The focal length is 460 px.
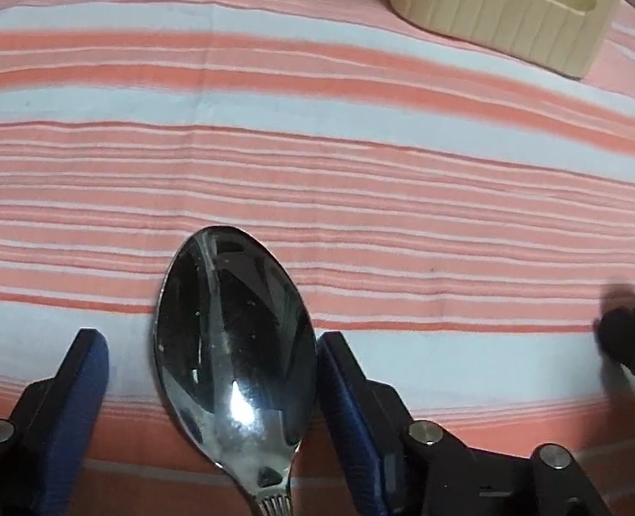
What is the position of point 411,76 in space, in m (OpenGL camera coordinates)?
(0.051, 0.090, -0.218)

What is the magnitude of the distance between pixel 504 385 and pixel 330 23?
0.673ft

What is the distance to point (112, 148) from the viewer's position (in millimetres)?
155

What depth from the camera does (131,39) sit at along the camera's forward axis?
0.198 meters

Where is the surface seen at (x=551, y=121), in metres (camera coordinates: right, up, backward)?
(0.134, 0.071, -0.225)

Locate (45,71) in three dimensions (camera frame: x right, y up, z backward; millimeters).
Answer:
(-124, 88, -174)

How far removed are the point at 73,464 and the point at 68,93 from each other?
6.23 inches

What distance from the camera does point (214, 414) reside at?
3.78 inches

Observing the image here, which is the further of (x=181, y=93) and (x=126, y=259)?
(x=181, y=93)

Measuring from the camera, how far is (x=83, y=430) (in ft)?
0.277

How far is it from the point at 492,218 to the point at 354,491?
0.122 m

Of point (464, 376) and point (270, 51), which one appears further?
point (270, 51)

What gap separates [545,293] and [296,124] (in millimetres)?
117

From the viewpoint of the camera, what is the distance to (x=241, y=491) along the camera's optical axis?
99mm

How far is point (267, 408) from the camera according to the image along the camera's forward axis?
9.8 cm

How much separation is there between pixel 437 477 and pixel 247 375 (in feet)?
0.158

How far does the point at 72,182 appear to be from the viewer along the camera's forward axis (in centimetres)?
14.2

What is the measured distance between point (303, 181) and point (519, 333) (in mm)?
93

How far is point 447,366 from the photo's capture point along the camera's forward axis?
0.132m

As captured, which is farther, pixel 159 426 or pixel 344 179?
pixel 344 179

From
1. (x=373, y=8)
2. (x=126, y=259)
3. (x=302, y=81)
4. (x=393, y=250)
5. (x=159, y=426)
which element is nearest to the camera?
(x=159, y=426)

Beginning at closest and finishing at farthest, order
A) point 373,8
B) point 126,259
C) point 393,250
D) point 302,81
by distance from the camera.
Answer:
point 126,259 < point 393,250 < point 302,81 < point 373,8

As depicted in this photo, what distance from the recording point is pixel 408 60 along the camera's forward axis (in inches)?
8.97
